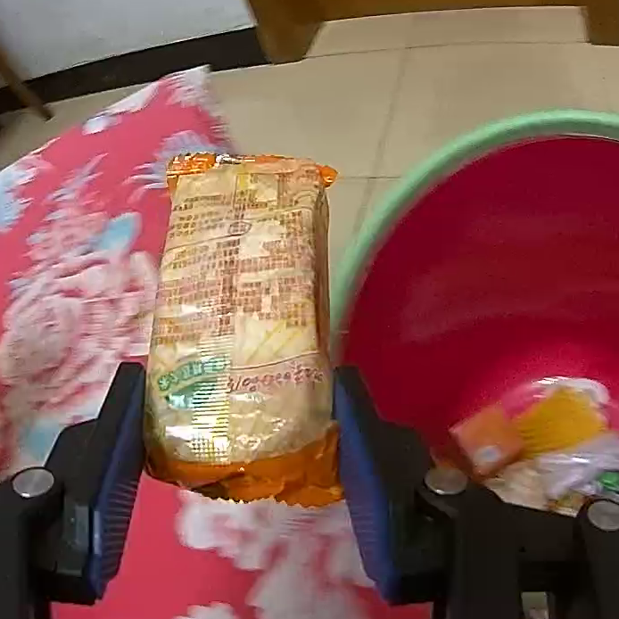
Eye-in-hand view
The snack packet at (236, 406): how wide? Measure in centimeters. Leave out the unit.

3.8

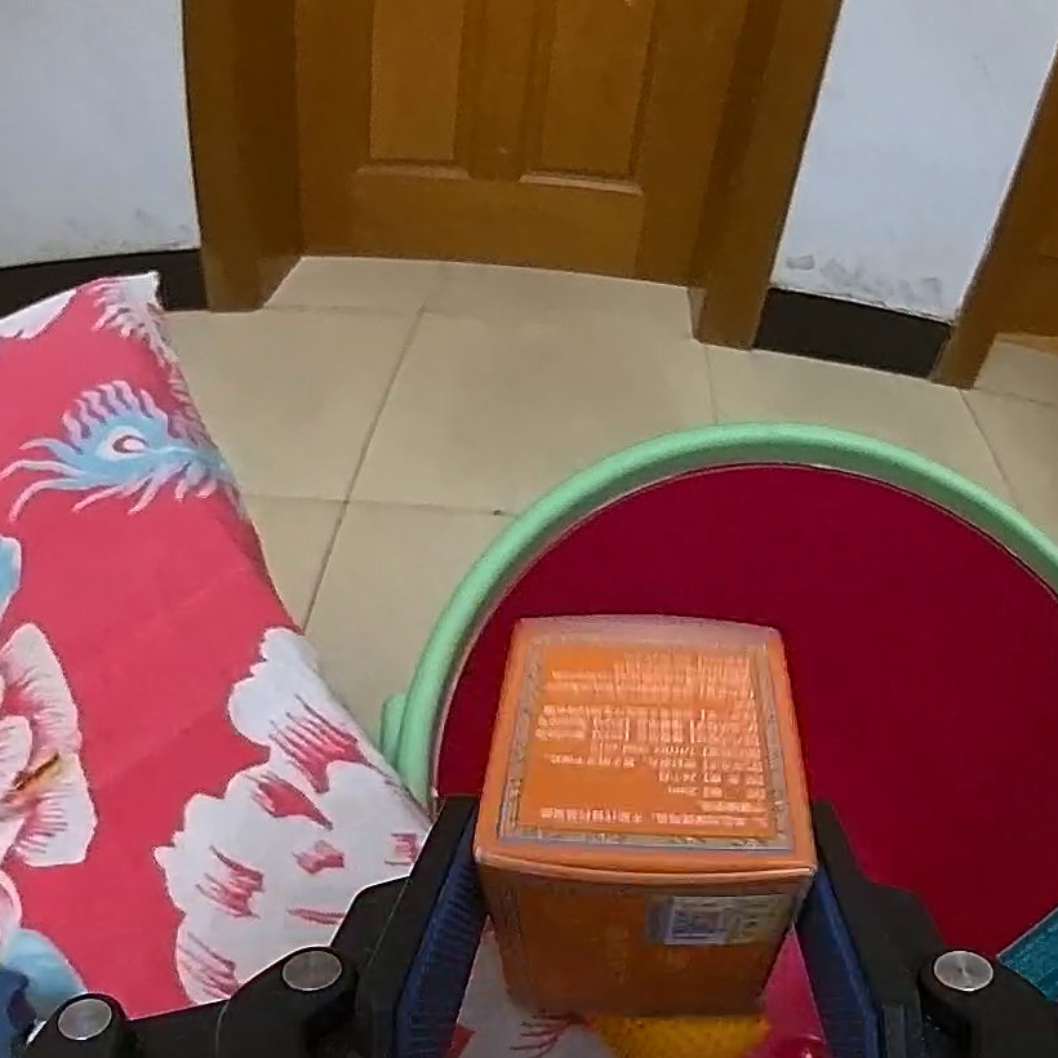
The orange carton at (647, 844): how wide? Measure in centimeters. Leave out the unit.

4.4

